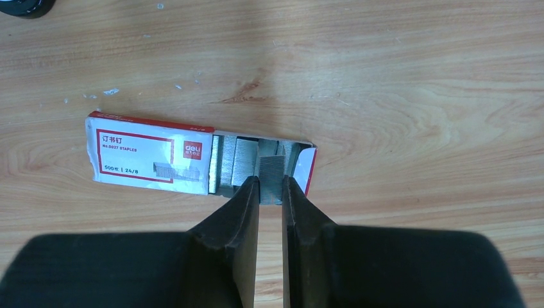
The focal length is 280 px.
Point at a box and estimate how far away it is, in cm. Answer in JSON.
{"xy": [153, 154], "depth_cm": 15.2}
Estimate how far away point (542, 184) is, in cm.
17.0
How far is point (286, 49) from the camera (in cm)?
14.4
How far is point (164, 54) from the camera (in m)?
0.15
